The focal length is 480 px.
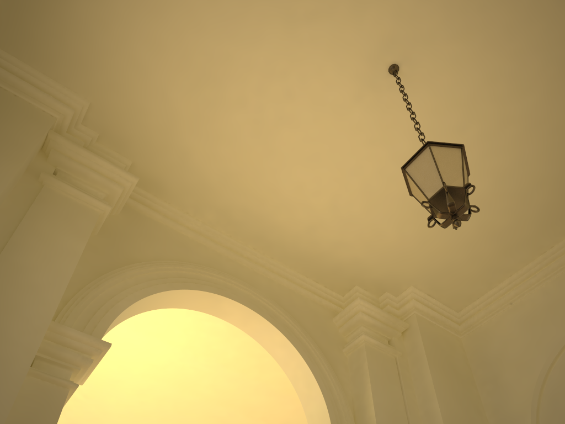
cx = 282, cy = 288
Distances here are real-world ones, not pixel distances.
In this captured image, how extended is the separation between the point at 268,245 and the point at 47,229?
9.30 ft

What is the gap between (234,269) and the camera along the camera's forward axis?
619 centimetres

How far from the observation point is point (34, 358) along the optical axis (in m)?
3.88

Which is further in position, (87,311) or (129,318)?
(129,318)

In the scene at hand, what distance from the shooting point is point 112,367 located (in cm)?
854

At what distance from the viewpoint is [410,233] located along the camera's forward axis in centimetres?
627

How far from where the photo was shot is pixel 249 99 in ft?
16.5

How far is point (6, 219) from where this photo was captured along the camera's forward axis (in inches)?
165

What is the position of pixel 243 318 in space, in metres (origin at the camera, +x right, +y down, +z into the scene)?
(-0.48, 0.36, 5.91)

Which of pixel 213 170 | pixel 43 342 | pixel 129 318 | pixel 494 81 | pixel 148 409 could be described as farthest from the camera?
pixel 148 409

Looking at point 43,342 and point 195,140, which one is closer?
point 43,342

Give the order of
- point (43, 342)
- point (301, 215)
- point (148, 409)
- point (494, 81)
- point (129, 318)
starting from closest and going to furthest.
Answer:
point (43, 342) < point (494, 81) < point (301, 215) < point (129, 318) < point (148, 409)

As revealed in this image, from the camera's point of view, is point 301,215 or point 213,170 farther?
point 301,215

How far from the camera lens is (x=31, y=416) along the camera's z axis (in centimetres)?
358

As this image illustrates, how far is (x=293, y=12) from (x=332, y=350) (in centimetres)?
393

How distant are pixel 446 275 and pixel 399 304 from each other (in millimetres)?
771

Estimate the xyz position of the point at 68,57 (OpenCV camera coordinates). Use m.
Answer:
(-2.10, -2.27, 4.75)

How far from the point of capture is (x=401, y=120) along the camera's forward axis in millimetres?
5183

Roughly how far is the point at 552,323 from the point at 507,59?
10.8ft

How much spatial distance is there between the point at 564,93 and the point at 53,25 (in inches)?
201

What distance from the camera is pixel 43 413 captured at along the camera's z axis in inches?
143

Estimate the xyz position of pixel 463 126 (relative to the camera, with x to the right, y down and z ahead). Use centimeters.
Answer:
(196, -176, 523)

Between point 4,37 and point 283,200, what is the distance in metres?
3.24
